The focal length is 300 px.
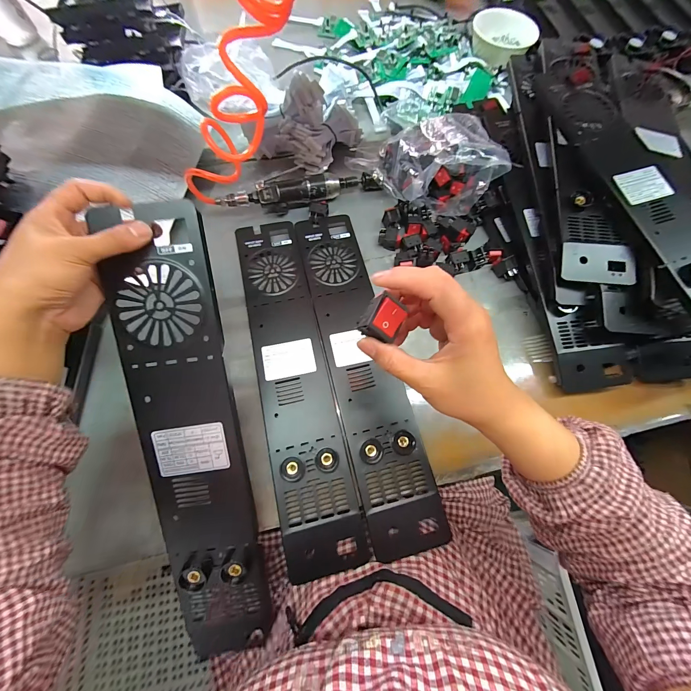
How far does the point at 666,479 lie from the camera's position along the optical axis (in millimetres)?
833

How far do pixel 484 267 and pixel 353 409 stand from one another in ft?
1.09

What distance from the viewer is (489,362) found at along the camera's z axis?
20.9 cm

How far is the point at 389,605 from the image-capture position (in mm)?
306

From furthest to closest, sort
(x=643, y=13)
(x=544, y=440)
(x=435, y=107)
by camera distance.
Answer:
(x=643, y=13) → (x=435, y=107) → (x=544, y=440)

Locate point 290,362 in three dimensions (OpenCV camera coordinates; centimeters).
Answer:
(-7.7, 2.4, 41.8)

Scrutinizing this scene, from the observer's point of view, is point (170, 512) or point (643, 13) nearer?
point (170, 512)

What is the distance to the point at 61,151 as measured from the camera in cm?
42.3

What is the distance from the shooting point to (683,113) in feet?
2.36

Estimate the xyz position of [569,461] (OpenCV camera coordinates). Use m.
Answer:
(0.171, 0.088, 0.226)

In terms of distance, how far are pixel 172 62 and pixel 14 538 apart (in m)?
0.78

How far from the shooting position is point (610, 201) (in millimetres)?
421

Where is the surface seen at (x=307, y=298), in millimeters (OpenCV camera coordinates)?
(-58, -72, 453)

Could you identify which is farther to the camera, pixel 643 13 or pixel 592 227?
pixel 643 13

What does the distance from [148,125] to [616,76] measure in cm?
84.4

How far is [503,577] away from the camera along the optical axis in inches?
15.12

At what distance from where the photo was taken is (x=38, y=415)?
22.4cm

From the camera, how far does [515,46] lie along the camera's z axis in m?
0.69

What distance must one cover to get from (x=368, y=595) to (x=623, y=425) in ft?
1.36

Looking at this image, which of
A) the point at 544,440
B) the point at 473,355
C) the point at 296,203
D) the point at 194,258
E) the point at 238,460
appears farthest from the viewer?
the point at 296,203

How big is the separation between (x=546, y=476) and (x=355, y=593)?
9.52 inches

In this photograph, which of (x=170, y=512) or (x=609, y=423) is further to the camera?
(x=609, y=423)

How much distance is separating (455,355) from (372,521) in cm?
26.0
